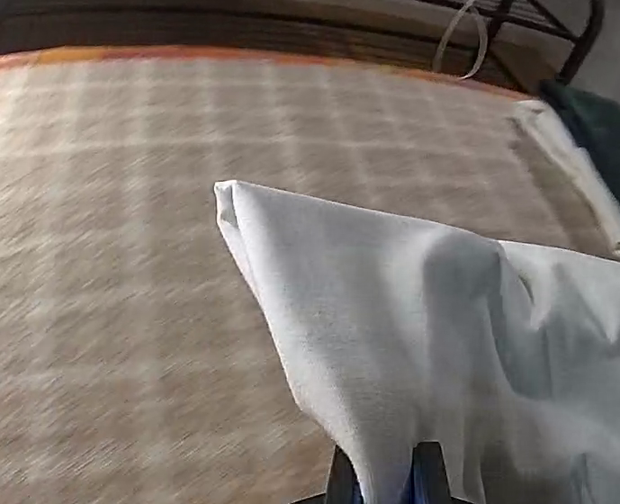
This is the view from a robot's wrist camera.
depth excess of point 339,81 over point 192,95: 5.8 centimeters
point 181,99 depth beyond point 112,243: 9.7 centimeters
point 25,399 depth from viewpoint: 19.7 centimeters
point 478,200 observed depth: 36.1 centimeters
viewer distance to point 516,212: 36.3 centimeters
